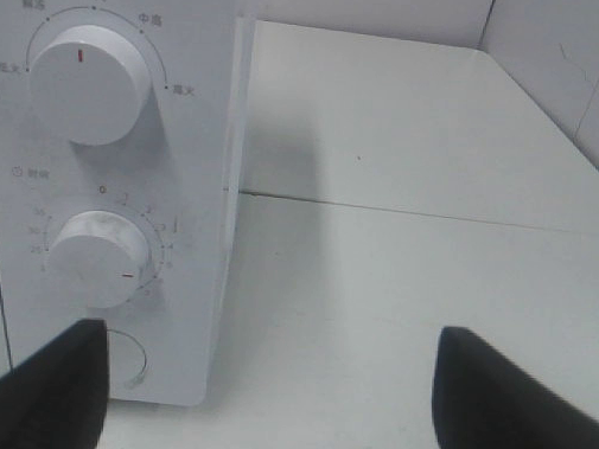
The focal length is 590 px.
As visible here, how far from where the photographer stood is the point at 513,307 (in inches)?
17.47

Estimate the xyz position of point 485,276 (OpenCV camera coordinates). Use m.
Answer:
(0.144, 0.040, 0.469)

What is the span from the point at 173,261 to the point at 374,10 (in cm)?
79.9

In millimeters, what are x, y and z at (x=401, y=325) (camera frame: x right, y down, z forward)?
(69, 68, 405)

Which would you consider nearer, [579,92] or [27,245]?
[27,245]

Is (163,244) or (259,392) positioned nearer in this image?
(163,244)

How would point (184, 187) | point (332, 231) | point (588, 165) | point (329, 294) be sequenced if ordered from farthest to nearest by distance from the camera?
point (588, 165) → point (332, 231) → point (329, 294) → point (184, 187)

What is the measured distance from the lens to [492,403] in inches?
4.04

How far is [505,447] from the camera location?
0.324 ft

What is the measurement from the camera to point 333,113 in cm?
68.5

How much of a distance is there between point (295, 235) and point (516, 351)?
0.586 ft

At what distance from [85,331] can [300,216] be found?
1.296 feet

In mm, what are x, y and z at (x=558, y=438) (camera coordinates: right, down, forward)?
(36, 30, 85)

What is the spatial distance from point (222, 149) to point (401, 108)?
0.543 metres

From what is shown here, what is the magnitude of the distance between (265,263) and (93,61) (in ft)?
0.869

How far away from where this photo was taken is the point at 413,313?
0.417m

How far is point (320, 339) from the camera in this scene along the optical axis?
37.9 centimetres

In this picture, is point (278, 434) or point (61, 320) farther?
point (278, 434)

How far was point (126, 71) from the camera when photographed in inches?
7.44

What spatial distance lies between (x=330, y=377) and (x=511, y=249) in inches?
9.20

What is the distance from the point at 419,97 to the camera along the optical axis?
0.771m

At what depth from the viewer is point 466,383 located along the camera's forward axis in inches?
4.39

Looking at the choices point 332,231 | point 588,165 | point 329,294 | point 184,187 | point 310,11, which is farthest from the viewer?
point 310,11
